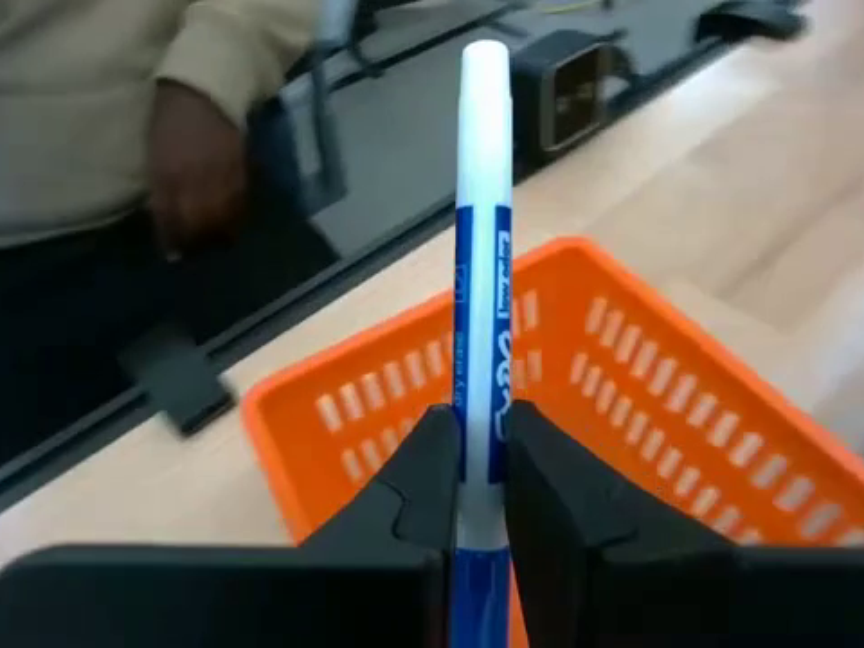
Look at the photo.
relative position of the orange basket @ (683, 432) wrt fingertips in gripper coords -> 67 millimeters right, 32 millimeters down and 51 millimeters forward
